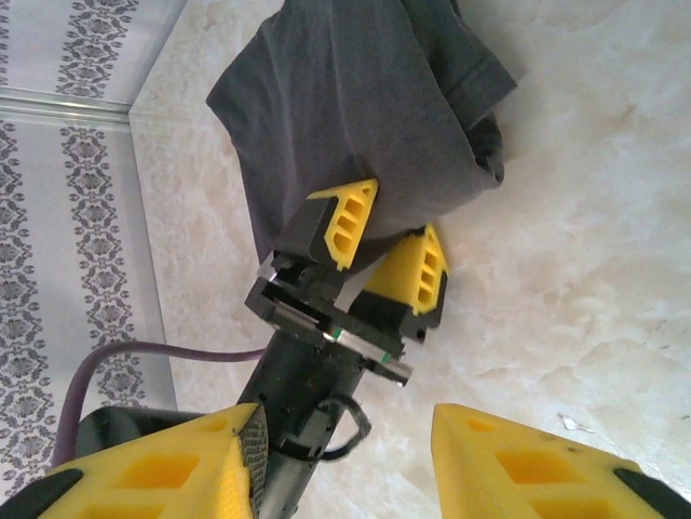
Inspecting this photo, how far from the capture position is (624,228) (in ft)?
0.638

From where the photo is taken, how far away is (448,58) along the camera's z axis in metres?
0.219

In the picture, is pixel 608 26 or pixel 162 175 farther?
pixel 162 175

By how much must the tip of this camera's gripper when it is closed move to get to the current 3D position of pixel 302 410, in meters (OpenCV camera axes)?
(-0.022, 0.038, 0.120)

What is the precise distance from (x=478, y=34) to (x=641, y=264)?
0.150 metres

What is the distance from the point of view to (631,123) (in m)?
0.188

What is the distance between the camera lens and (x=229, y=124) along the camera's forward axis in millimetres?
384

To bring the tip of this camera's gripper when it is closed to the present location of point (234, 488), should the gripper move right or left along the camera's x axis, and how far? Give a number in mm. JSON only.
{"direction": "left", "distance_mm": 20}

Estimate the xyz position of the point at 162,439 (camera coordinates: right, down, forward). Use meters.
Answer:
(-0.032, 0.031, 0.074)

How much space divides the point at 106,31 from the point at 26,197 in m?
0.302

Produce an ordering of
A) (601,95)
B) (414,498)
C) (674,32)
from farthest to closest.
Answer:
(414,498) > (601,95) > (674,32)

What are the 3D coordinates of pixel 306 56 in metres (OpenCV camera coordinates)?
(-0.028, -0.146, 0.297)

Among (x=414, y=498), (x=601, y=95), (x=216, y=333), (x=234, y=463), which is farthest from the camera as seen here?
(x=216, y=333)

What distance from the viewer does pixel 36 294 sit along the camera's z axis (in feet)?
2.202

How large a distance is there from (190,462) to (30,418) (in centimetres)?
75.8

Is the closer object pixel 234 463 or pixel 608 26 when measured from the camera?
pixel 234 463

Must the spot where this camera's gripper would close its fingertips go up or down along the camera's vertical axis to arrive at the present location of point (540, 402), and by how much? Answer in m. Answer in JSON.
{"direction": "down", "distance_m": 0.041}

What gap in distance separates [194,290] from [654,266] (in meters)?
0.548

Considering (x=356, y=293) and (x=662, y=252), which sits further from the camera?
(x=356, y=293)

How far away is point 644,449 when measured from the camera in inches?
7.75

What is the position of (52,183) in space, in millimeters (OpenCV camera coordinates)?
(-498, -137, 714)

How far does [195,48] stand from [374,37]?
0.376 m

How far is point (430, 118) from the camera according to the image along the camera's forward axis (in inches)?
8.36

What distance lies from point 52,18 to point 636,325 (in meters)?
0.724

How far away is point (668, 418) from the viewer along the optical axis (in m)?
0.188

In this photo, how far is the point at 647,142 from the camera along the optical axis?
0.604 ft

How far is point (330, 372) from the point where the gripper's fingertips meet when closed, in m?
0.126
